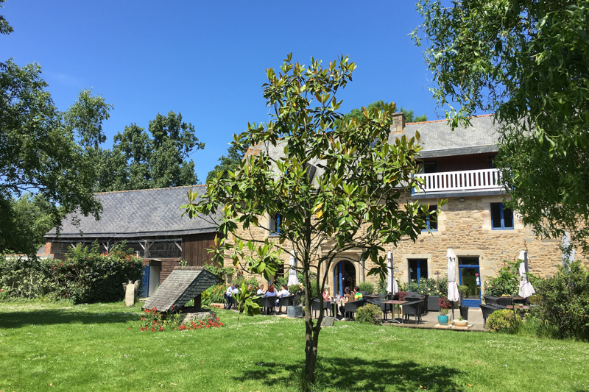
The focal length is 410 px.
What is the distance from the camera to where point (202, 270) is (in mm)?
11953

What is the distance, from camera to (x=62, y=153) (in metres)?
13.3

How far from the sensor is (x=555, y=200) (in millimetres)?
5598

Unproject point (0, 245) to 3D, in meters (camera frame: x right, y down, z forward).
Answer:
(-9.06, 1.52, 12.71)

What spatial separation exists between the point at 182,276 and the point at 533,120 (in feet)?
33.2

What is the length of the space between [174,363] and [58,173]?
28.1 ft

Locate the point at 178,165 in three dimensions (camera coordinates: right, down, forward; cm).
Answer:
(-1174, -313, 4178)

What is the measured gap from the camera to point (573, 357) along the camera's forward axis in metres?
7.93

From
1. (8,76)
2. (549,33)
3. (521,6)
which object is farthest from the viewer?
(8,76)

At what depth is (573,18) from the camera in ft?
13.1

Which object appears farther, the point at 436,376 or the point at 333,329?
the point at 333,329

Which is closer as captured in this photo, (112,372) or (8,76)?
(112,372)

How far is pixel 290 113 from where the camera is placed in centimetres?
598

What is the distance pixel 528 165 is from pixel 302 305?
13.8 m

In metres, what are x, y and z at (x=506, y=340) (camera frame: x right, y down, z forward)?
(5.05, 3.46, 9.85)

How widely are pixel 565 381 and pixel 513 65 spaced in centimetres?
508

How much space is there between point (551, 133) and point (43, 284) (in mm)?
21790

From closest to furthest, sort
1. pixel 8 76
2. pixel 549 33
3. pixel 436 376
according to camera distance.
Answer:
pixel 549 33 → pixel 436 376 → pixel 8 76

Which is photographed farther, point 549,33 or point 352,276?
point 352,276

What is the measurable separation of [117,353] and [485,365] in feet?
23.5

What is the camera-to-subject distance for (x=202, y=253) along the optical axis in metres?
24.1

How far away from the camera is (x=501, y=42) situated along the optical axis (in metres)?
5.09

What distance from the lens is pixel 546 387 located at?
6242 millimetres
